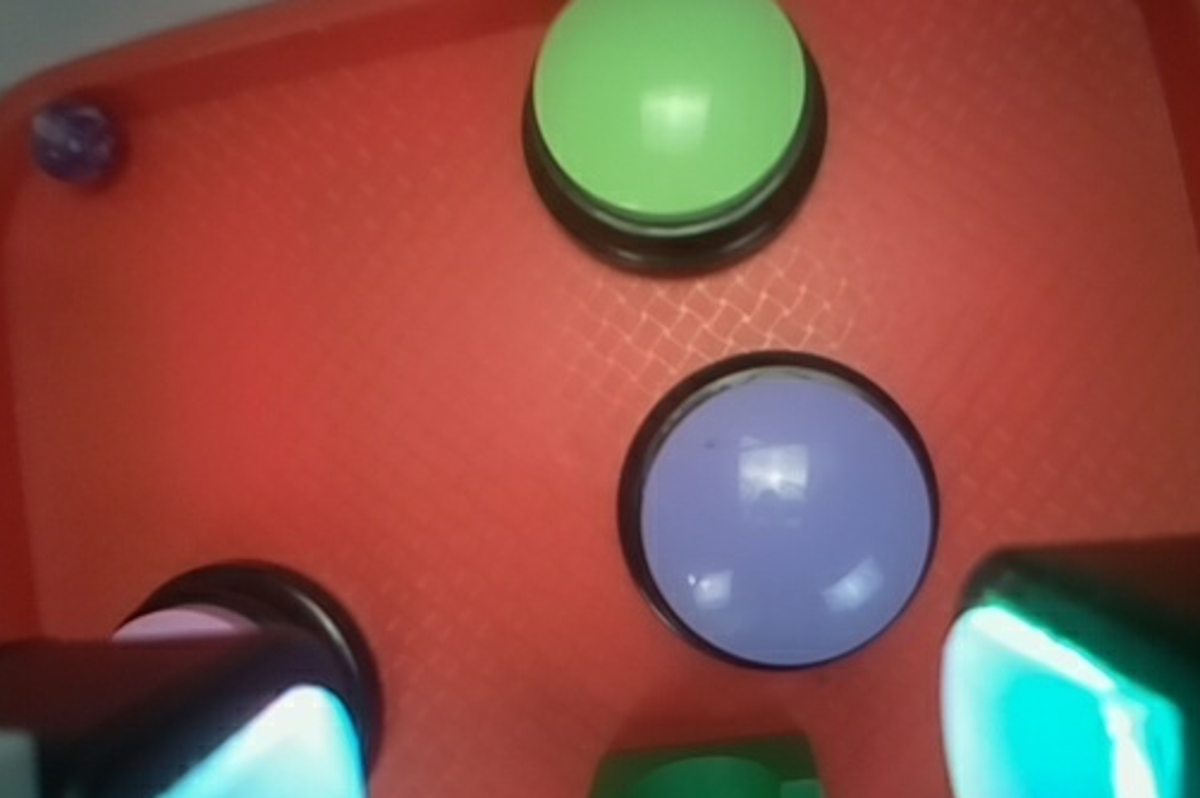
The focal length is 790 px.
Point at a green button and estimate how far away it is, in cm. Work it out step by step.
Location: (672, 70)
Edges: (534, 90), (804, 90)
Size in pixels = 804 - 534 = 270 px
Physical size ≈ 7.0 cm
Distance from the camera = focal length × physical size / size in pixels = 790 × 7.0 / 270 = 20.5 cm
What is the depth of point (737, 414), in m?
0.196
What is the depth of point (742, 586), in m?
0.193
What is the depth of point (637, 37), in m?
0.202
